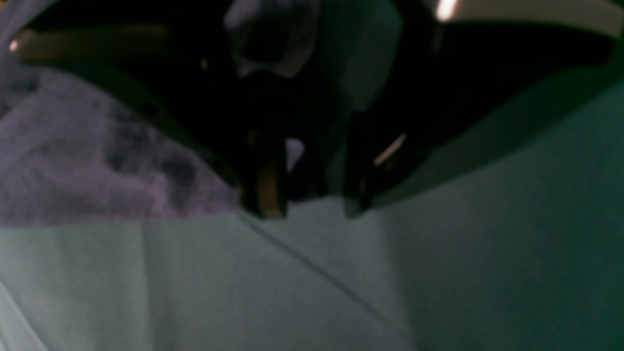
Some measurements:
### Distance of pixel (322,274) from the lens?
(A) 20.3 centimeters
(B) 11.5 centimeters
(B) 11.5 centimeters

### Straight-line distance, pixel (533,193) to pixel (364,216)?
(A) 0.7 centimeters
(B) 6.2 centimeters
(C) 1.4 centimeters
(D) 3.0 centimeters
(B) 6.2 centimeters

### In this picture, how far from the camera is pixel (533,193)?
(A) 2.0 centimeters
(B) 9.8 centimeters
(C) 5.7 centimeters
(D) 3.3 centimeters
(B) 9.8 centimeters

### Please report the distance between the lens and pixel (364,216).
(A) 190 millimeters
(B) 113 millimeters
(B) 113 millimeters

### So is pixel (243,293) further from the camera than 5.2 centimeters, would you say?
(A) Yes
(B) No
(A) Yes

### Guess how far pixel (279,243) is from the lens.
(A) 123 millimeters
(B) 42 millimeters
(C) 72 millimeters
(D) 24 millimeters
(A) 123 millimeters

